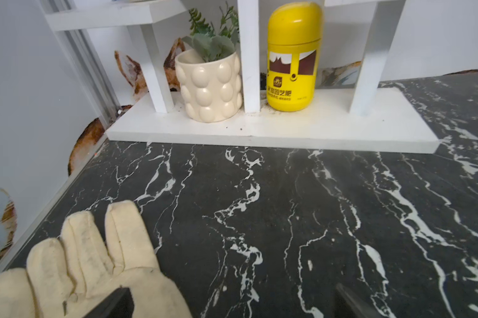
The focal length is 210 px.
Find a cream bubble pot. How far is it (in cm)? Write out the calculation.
Pixel: (210, 90)
Edge pixels: (180, 87), (241, 81)
Size in the image = sqrt((241 - 180)**2 + (87 - 81)**2) = 61 px
Actual size ~ 8.9 cm
Distance from the camera = focal length * actual size / size in the image = 210 * 8.9 / 61 = 30.6 cm
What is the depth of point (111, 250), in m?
0.19
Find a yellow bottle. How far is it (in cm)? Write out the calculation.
Pixel: (293, 61)
Edge pixels: (267, 56), (318, 57)
Size in the image = sqrt((318 - 267)**2 + (57 - 56)**2) = 51 px
Actual size ~ 6.6 cm
Distance from the camera = focal length * actual size / size in the image = 210 * 6.6 / 51 = 27.2 cm
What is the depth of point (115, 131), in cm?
34.2
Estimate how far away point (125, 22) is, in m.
0.23
